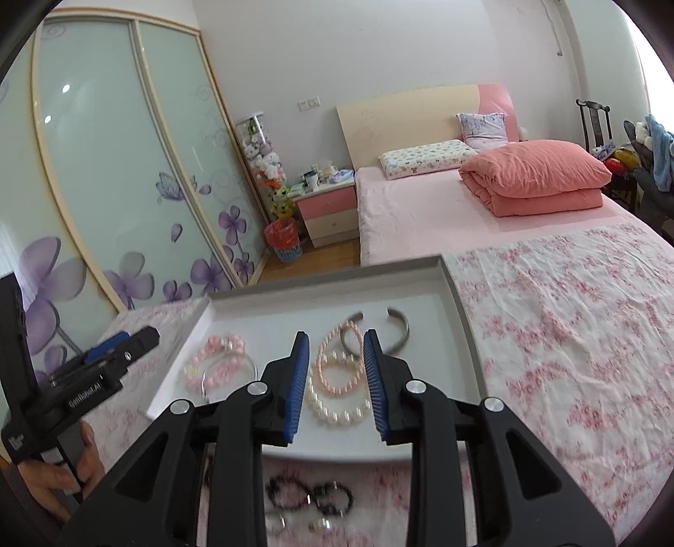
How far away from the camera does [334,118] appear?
1.792m

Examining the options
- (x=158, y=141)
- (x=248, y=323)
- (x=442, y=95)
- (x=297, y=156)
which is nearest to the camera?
(x=248, y=323)

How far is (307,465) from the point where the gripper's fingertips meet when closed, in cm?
11.4

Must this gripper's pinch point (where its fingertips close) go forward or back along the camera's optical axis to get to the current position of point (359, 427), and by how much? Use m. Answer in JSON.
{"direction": "forward", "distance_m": 0.045}

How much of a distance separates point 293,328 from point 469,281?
20.8 centimetres

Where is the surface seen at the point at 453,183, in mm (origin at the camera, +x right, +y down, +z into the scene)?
(648, -498, 1276)

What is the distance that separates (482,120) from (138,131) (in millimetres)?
2276

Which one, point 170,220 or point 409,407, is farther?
point 170,220

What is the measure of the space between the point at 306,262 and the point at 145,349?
1.783 meters

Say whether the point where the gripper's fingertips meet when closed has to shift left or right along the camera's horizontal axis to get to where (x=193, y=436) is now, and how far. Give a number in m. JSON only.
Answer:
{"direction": "left", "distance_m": 0.042}

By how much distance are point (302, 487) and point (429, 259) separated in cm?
25.3

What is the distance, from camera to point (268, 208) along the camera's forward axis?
227.0cm

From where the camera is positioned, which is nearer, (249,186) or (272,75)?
(272,75)

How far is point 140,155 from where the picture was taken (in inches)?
37.14

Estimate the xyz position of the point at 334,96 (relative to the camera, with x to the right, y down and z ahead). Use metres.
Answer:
(-0.020, -1.375, 1.682)

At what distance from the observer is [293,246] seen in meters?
1.957

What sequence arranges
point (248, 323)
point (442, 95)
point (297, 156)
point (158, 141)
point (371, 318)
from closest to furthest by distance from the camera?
point (371, 318) → point (248, 323) → point (158, 141) → point (442, 95) → point (297, 156)

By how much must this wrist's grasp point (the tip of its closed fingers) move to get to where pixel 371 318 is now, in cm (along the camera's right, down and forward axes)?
(3.5, 1.1, 13.8)

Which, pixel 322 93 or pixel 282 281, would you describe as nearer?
pixel 282 281

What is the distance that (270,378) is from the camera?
0.083m

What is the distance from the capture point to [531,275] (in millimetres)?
240

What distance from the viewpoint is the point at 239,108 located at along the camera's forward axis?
1746mm

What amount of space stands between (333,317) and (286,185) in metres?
1.977

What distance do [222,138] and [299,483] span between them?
2.168 metres

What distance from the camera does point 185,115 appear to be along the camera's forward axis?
1.266 metres

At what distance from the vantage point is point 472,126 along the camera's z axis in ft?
5.037

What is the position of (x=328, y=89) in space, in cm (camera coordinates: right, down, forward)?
(-6.6, -142.8, 165.4)
